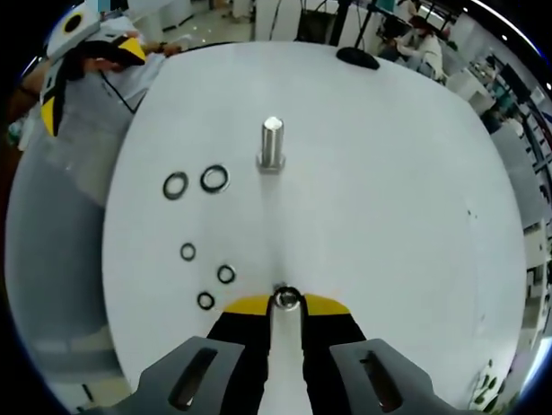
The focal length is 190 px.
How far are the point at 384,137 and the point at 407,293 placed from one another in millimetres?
219

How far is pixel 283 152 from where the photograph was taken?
0.714ft

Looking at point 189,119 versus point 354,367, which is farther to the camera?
point 189,119

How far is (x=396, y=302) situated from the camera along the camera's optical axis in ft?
0.541

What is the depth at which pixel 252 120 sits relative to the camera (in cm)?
23.3

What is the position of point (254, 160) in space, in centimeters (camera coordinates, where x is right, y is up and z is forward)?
(-2.5, 5.4, 21.3)

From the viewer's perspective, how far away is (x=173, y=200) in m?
0.192

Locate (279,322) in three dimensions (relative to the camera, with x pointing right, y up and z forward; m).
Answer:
(0.003, -0.109, 0.157)

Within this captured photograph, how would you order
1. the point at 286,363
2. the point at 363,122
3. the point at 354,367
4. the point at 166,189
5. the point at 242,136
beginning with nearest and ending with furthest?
the point at 354,367, the point at 286,363, the point at 166,189, the point at 242,136, the point at 363,122

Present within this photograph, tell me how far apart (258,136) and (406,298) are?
10.50 inches

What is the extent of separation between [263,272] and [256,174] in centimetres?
10.3

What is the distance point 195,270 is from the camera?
0.169 m

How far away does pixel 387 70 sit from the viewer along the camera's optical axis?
0.333 m

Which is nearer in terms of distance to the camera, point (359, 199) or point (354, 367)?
point (354, 367)

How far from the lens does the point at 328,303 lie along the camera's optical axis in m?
0.092

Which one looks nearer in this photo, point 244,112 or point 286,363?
point 286,363

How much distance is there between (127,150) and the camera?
21.4cm

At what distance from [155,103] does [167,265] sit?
27.3 cm

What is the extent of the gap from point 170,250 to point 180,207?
4.7 cm

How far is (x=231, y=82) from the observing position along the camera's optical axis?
0.265m

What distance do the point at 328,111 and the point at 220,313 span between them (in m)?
0.290

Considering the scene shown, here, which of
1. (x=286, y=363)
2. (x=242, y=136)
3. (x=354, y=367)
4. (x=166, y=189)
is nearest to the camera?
(x=354, y=367)

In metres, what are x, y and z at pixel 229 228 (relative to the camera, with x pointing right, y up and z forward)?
(-0.046, -0.021, 0.185)
